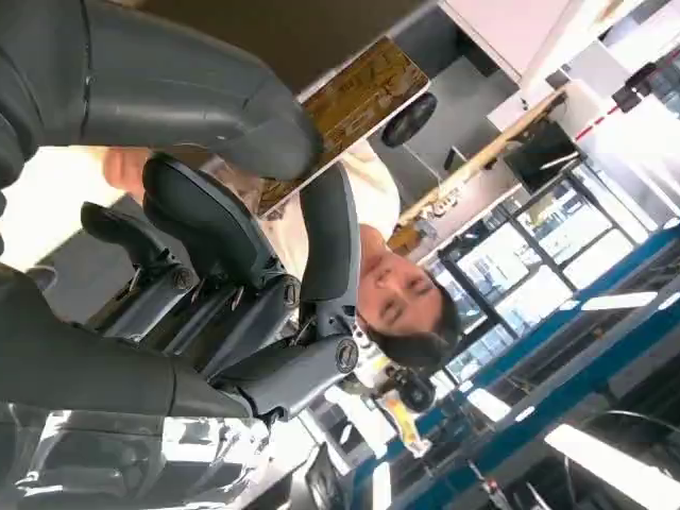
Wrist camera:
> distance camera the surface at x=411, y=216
~2.78 m
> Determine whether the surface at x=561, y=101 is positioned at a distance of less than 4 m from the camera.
yes
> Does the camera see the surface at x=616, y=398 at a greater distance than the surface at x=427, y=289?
yes
